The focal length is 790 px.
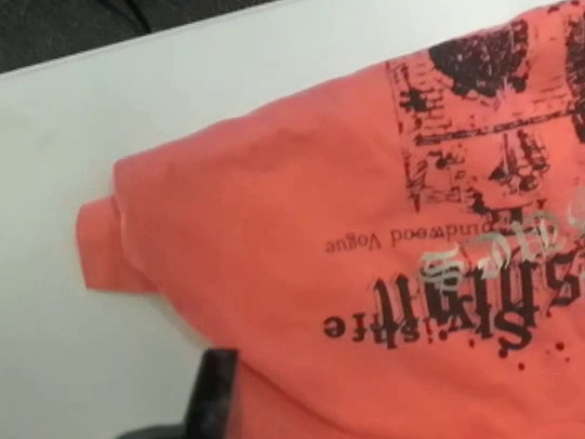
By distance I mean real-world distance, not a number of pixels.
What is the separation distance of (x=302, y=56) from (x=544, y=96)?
12.4cm

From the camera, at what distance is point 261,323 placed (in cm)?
40.8

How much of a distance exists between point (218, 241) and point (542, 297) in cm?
17.2

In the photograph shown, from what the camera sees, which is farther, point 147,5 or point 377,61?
point 147,5

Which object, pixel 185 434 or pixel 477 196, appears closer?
pixel 185 434

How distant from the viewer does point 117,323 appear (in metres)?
0.430

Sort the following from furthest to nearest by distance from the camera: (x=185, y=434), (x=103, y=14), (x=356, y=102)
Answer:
1. (x=103, y=14)
2. (x=356, y=102)
3. (x=185, y=434)

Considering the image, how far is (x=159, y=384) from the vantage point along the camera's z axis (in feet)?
1.433

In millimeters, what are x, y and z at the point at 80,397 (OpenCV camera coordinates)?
(-118, 99, 436)

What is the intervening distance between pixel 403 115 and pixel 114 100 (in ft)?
0.485

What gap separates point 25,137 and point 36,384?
13.5 centimetres

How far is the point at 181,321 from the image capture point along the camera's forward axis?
43.1cm

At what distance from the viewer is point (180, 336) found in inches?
17.03

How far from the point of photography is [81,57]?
0.410 meters

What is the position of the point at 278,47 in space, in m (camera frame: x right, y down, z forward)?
(-0.007, -0.087, 0.410)

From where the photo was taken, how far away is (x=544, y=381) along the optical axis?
1.411ft

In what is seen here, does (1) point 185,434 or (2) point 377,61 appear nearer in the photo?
(1) point 185,434

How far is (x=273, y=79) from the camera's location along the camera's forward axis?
412 millimetres

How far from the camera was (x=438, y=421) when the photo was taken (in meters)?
0.432

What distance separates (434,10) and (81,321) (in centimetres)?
24.7

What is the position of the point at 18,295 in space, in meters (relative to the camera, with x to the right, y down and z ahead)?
(-0.147, 0.041, 0.426)

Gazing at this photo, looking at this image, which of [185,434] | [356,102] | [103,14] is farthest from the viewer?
[103,14]

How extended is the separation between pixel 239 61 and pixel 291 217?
0.277ft
